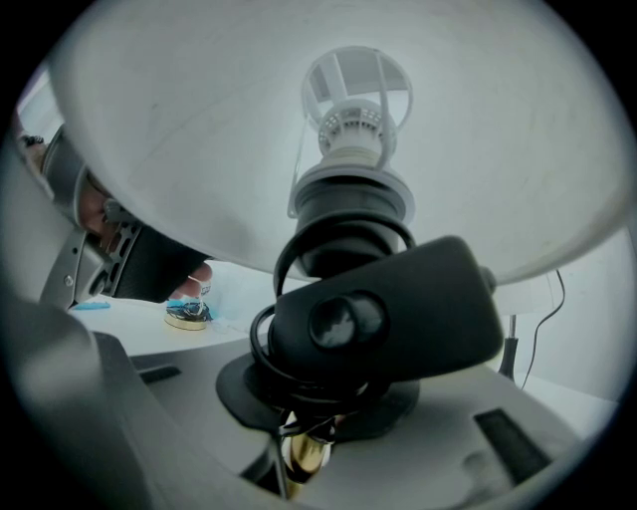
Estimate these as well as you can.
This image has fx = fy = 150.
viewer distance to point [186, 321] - 347 mm
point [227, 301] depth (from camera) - 584 mm
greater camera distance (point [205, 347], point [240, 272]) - Point [240, 272]
